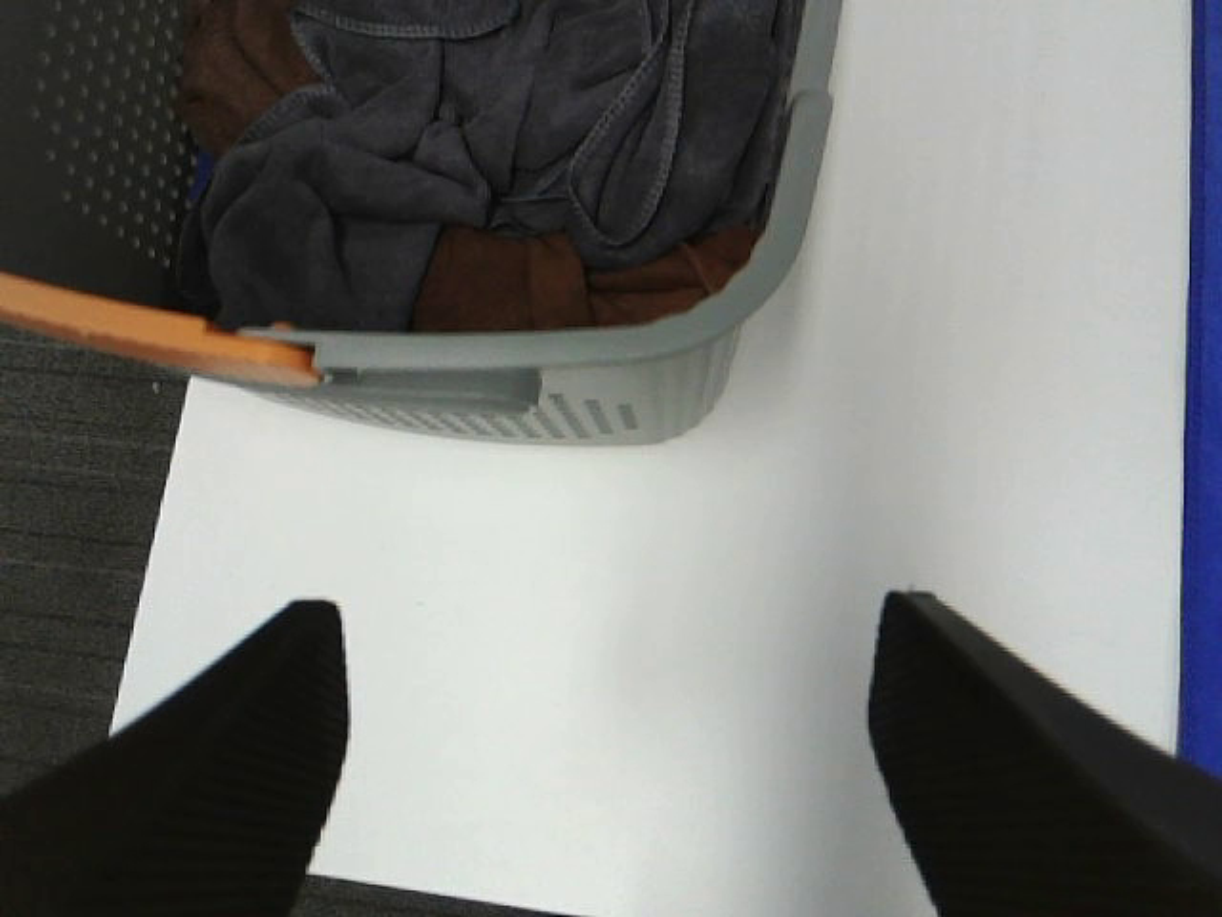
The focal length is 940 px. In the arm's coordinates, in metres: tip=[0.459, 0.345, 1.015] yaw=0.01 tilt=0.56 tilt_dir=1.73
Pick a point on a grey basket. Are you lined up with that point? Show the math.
Grey basket: pixel (631, 390)
Where the gripper would land: (651, 617)
Error right in the picture ≈ -0.004 m
Error up in the picture ≈ 0.070 m
Picture right, in the arm's axes = (cos(yaw), sin(yaw)) = (cos(0.01), sin(0.01)) = (1.000, 0.010)
Picture up, in the arm's axes = (-sin(yaw), cos(yaw)) = (-0.010, 1.000)
Move = error right × picture right + error up × picture up = -0.004 × (1.000, 0.010) + 0.070 × (-0.010, 1.000) = (-0.005, 0.070) m
Target = tip + move = (0.459, 0.345) + (-0.005, 0.070) = (0.454, 0.415) m
Length of the move = √((-0.005)² + 0.070²) = 0.070 m
Lined up (within 0.02 m)? 0.070 ≥ 0.02, so no
